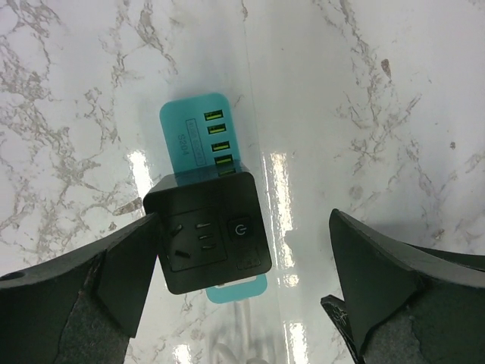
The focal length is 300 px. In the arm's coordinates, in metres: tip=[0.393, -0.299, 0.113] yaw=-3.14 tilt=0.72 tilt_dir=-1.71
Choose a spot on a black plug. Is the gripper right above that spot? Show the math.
Black plug: pixel (214, 244)
Where the gripper would land: (241, 216)
Offset right in the picture ≈ -0.015 m
Offset up in the picture ≈ -0.015 m
Picture right, in the arm's axes = (cos(yaw), sin(yaw)) = (cos(-3.14), sin(-3.14)) = (-1.000, -0.002)
Picture up, in the arm's axes = (-sin(yaw), cos(yaw)) = (0.002, -1.000)
Move = offset right × picture right + offset up × picture up = -0.015 × (-1.000, -0.002) + (-0.015) × (0.002, -1.000) = (0.015, 0.015) m
Target = tip + move = (0.393, -0.299) + (0.015, 0.015) = (0.408, -0.284) m
Length of the move = √(0.015² + 0.015²) = 0.021 m
Lined up (within 0.02 m)? 0.021 ≥ 0.02, so no
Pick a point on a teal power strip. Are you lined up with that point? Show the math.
Teal power strip: pixel (199, 132)
Where the gripper would land: (241, 216)
Offset right in the picture ≈ -0.023 m
Offset up in the picture ≈ 0.044 m
Picture right, in the arm's axes = (cos(yaw), sin(yaw)) = (cos(-3.14), sin(-3.14)) = (-1.000, -0.002)
Picture up, in the arm's axes = (-sin(yaw), cos(yaw)) = (0.002, -1.000)
Move = offset right × picture right + offset up × picture up = -0.023 × (-1.000, -0.002) + 0.044 × (0.002, -1.000) = (0.023, -0.044) m
Target = tip + move = (0.393, -0.299) + (0.023, -0.044) = (0.416, -0.343) m
Length of the move = √(0.023² + (-0.044)²) = 0.050 m
Lined up (within 0.02 m)? 0.050 ≥ 0.02, so no
